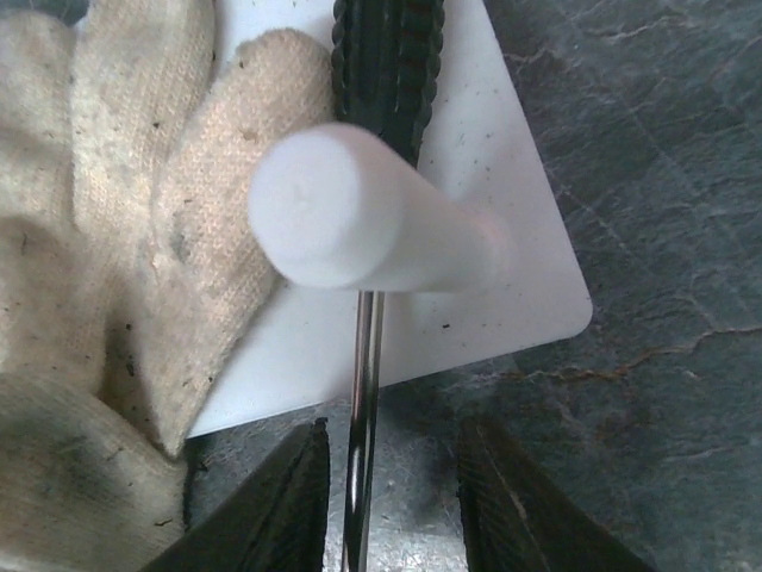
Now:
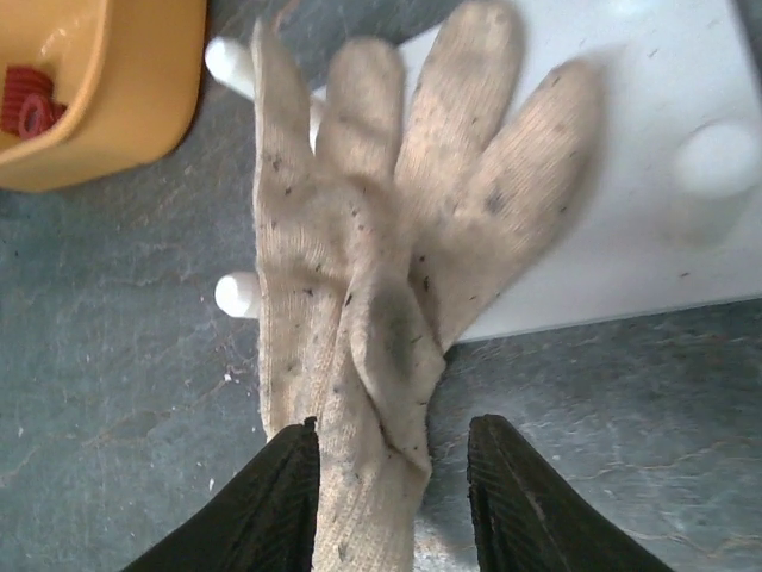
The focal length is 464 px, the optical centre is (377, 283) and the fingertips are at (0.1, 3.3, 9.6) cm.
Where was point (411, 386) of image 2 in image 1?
[135, 509]
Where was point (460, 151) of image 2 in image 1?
[145, 172]
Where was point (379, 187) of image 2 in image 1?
[50, 232]
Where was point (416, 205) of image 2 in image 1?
[111, 252]
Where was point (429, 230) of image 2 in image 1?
[130, 287]
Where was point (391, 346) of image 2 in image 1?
[55, 484]
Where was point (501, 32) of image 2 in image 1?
out of view
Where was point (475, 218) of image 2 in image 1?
[174, 269]
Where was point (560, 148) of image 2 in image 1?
[252, 166]
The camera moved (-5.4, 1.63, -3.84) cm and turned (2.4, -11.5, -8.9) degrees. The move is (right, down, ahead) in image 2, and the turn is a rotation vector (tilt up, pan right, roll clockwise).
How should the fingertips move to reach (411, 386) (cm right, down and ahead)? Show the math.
Match in image 1: (135, 509)
Lens distortion: small
Without the rotation = (135, 509) rotated by (-2.4, 11.5, 8.9) degrees = (210, 482)
Shift in x = 210 − 411 = -201 px
Pixels from centre = 210 − 377 = -167 px
Depth = (focal length × move right − pixels from centre × move ahead) ÷ shift = (464 × (-5.4) − (-167) × (-3.84)) ÷ (-201) = (-2505.6 − 641.28) ÷ (-201) = -3146.88 ÷ (-201) = 15.7 cm
Right of the camera = (x − centre x) × depth ÷ focal length = (411 − 377) × 15.7 ÷ 464 = 1.2 cm
Down from the camera = (y − centre y) × depth ÷ focal length = (386 − 283) × 15.7 ÷ 464 = 3.5 cm
Offset = (right, down, depth) − fingertips = (1.2, 3.5, 15.7) − (0.1, 3.3, 9.6) = (1.1, 0.2, 6.1) cm
Between the fingers? no
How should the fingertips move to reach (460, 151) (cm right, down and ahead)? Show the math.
Match in image 1: (145, 172)
Lens distortion: small
Without the rotation = (145, 172) rotated by (-2.4, 11.5, 8.9) degrees = (270, 175)
Shift in x = 270 − 460 = -190 px
Pixels from centre = 270 − 377 = -107 px
Depth = (focal length × move right − pixels from centre × move ahead) ÷ shift = (464 × (-5.4) − (-107) × (-3.84)) ÷ (-190) = (-2505.6 − 410.88) ÷ (-190) = -2916.48 ÷ (-190) = 15.3 cm
Right of the camera = (x − centre x) × depth ÷ focal length = (460 − 377) × 15.3 ÷ 464 = 2.7 cm
Down from the camera = (y − centre y) × depth ÷ focal length = (151 − 283) × 15.3 ÷ 464 = -4.4 cm
Offset = (right, down, depth) − fingertips = (2.7, -4.4, 15.3) − (0.1, 3.3, 9.6) = (2.6, -7.7, 5.7) cm
Between the fingers? no
